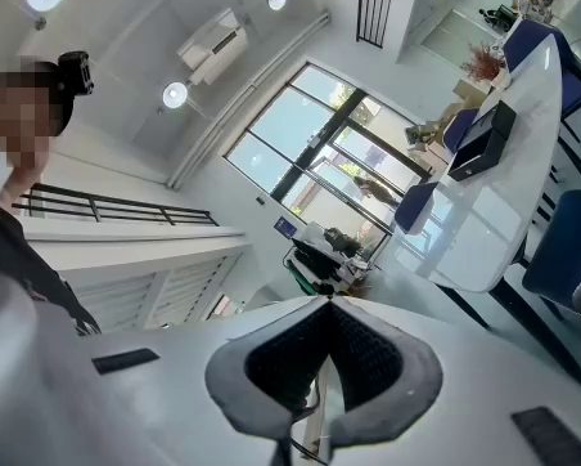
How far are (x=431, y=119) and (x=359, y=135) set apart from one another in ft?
5.401

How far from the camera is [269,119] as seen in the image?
4231 millimetres

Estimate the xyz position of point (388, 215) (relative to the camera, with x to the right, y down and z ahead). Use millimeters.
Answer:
(2017, -329, 3664)

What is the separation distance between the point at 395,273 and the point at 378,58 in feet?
15.816

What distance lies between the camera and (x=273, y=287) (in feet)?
13.672

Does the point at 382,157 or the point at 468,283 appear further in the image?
the point at 382,157

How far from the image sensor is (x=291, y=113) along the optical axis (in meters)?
4.092

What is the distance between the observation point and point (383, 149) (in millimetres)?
3617

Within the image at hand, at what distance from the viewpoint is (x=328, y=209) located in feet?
13.049

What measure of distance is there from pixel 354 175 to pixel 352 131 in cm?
102.7

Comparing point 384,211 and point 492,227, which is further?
point 384,211

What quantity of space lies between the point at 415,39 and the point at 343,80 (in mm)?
2210

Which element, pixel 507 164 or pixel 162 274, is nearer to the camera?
pixel 507 164

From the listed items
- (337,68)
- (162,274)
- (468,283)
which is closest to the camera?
(468,283)

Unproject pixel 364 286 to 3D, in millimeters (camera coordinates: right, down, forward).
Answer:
(1262, 964, 3228)

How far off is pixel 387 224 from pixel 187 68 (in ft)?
17.830

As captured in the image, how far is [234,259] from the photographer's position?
4.363m

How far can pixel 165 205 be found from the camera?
3537mm

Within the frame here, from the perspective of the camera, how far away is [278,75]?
386.3 cm

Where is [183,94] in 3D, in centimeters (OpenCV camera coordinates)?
(-222.7, -258.0, 312.8)

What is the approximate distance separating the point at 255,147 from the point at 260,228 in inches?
74.35

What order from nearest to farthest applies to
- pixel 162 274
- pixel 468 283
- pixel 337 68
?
1. pixel 468 283
2. pixel 162 274
3. pixel 337 68

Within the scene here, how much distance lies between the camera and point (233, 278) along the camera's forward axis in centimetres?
442.4
